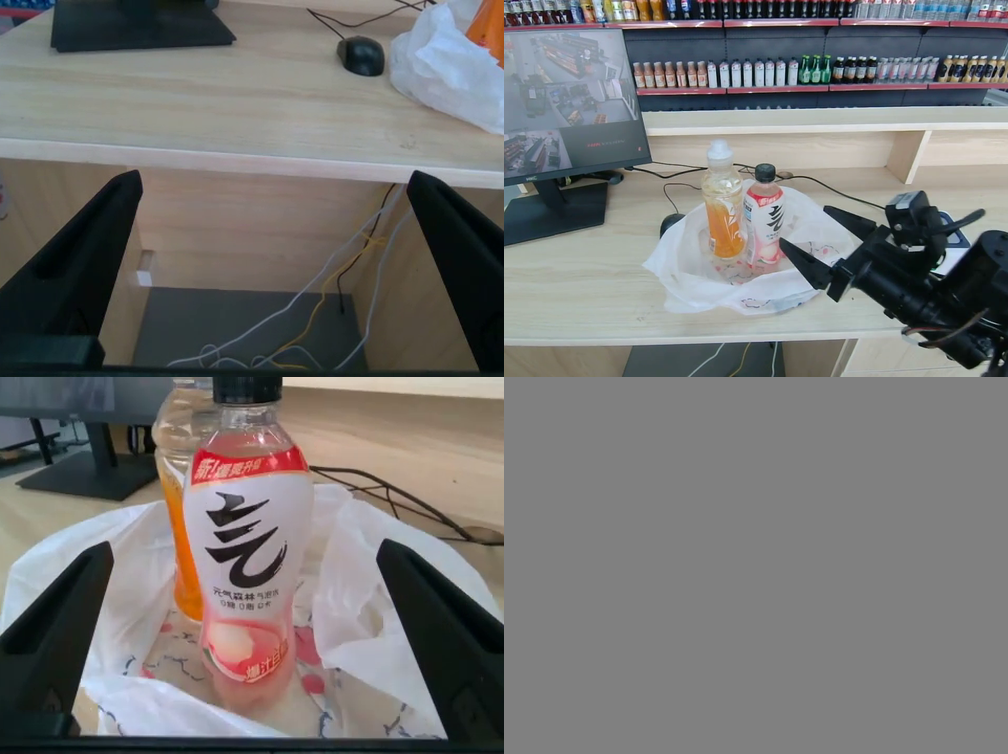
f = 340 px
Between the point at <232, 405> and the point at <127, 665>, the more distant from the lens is the point at <127, 665>.
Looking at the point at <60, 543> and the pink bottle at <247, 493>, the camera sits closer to the pink bottle at <247, 493>.
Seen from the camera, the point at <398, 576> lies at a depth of 11.6 cm.
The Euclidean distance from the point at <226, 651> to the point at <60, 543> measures 16.5 cm.
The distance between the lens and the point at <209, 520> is 14.2 cm.
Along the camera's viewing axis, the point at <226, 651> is 19.7 cm out.
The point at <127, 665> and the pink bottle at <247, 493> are 15.3 cm apart.
